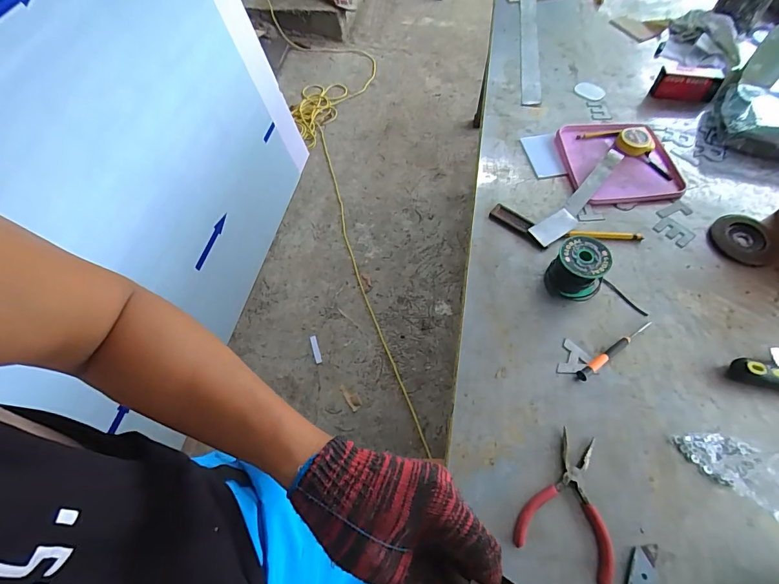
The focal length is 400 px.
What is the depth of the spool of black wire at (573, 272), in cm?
58.2
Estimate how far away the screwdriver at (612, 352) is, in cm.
54.9
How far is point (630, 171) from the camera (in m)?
0.72
